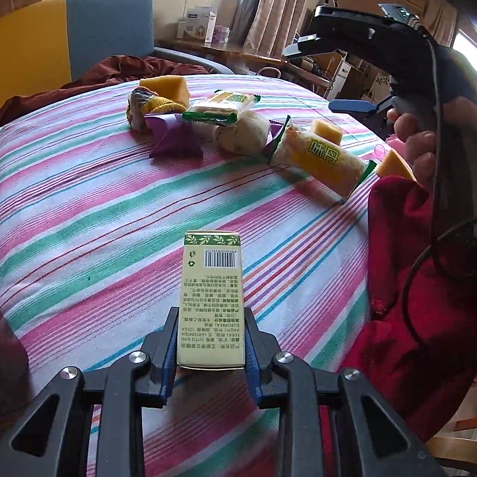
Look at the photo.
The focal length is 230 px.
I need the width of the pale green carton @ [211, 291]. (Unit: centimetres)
About 2.8 centimetres.

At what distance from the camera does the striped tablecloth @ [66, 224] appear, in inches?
It's 6.0 inches away.

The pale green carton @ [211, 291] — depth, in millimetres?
Looks like 102 millimetres.

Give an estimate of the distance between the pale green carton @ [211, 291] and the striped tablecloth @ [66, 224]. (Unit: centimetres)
Best guess: 12.8 centimetres.

